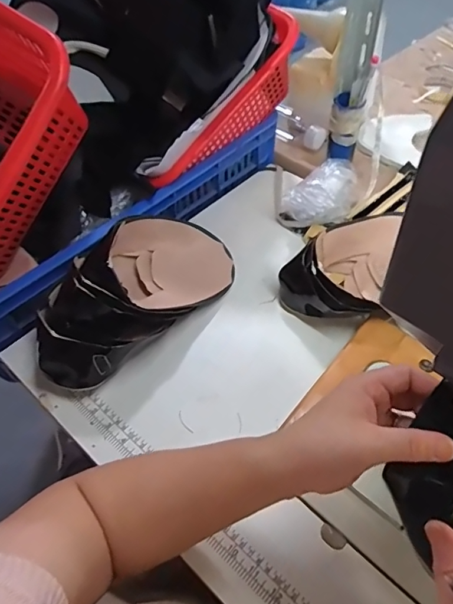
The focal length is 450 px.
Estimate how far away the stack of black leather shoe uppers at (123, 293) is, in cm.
56.4
